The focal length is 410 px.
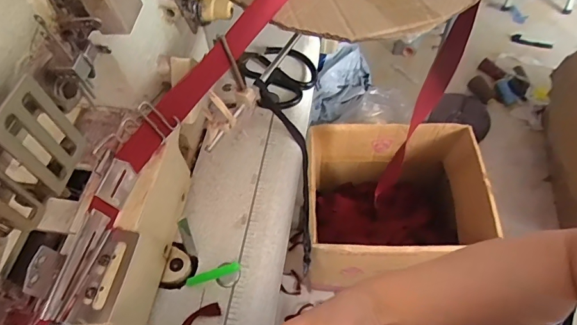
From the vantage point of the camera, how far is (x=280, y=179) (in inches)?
18.93

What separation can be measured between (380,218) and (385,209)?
0.037 metres

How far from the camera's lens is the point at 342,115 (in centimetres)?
130.6

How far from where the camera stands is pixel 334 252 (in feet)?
2.766

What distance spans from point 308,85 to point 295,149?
9.8 centimetres

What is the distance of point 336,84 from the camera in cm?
129.4

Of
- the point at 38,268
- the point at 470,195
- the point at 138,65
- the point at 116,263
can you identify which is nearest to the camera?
the point at 38,268

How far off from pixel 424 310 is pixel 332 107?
982 mm

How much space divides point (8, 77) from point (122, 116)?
0.180 m

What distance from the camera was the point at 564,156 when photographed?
1.117 metres

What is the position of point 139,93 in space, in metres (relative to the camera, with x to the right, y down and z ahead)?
(-0.137, -0.064, 0.379)

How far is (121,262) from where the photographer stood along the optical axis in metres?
0.322

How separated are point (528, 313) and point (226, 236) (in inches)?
11.47

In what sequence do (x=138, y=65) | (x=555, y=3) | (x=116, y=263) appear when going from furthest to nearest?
(x=555, y=3) > (x=138, y=65) > (x=116, y=263)

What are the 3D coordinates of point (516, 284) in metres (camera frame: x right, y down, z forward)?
(0.200, 0.107, 0.363)

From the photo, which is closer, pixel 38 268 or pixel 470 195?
pixel 38 268

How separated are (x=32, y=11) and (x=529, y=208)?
4.500ft

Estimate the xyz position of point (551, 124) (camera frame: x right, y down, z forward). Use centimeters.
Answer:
(75.0, -11.0, 118.4)

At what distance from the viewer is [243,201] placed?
46.1 centimetres

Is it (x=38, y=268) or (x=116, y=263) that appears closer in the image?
(x=38, y=268)

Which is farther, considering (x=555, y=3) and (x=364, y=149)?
(x=555, y=3)

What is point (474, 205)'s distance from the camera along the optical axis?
1.044 metres

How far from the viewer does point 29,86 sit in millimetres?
192
